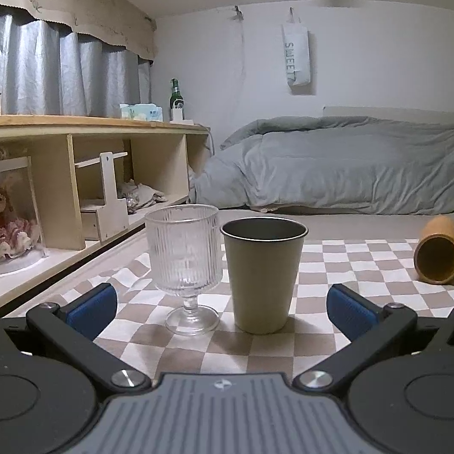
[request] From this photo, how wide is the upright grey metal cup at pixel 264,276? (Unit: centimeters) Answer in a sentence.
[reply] For the upright grey metal cup at pixel 264,276, the width is 6.6 centimeters.
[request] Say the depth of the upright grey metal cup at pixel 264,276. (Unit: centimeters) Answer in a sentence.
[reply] The estimated depth of the upright grey metal cup at pixel 264,276 from the camera is 28.2 centimeters.
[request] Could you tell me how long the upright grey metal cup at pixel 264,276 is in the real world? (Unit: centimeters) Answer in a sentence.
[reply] In the real world, the longest dimension of the upright grey metal cup at pixel 264,276 is about 12.1 centimeters.
